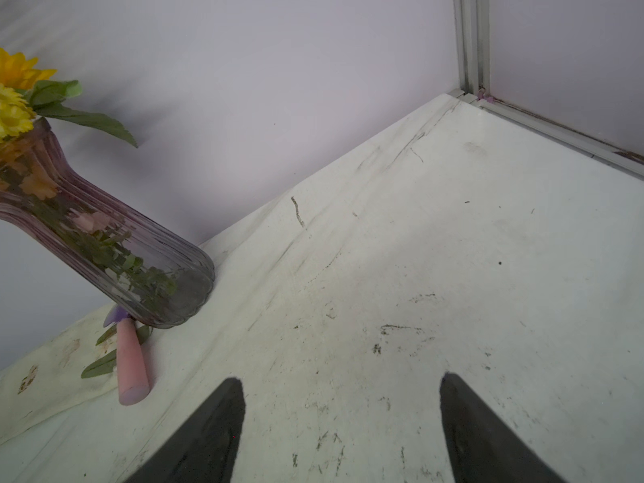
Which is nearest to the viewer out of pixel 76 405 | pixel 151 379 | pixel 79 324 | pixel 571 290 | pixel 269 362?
pixel 571 290

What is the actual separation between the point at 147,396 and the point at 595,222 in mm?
449

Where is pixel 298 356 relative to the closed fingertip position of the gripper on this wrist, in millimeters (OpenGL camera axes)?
(-26, -51, -158)

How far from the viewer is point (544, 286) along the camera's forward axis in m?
0.197

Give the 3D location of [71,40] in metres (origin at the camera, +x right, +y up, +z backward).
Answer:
(-0.254, 0.191, -0.286)

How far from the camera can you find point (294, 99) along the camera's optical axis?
0.372 metres

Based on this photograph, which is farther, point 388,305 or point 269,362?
point 269,362

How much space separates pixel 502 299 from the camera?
0.671 ft

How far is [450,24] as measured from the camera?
369mm

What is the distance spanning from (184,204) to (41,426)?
0.964ft

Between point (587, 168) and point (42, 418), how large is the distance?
0.641m

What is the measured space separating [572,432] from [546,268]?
0.339 feet

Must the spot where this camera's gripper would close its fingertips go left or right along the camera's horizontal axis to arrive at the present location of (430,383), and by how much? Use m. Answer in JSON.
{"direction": "right", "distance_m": 0.074}

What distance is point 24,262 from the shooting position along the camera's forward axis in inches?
15.72

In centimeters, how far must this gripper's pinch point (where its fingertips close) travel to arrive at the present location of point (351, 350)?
14.6

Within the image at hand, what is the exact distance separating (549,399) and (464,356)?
0.050 meters

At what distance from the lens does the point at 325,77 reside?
1.202 feet

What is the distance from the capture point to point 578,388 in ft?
0.520

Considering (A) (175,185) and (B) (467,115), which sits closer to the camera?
(B) (467,115)

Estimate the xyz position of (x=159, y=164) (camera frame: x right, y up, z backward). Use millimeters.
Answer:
(-216, 96, -374)

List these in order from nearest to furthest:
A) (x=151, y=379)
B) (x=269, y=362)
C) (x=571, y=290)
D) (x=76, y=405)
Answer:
(x=571, y=290) → (x=269, y=362) → (x=151, y=379) → (x=76, y=405)

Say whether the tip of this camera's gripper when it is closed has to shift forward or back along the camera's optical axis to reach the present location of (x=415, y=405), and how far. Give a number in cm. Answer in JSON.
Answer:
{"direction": "forward", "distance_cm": 9.6}

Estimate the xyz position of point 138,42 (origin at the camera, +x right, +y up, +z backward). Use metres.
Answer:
(-0.197, 0.201, -0.300)

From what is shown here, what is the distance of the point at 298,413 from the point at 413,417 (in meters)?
0.092

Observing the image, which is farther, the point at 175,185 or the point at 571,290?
the point at 175,185

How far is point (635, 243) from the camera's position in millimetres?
185

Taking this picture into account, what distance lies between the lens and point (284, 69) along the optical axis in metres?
0.350
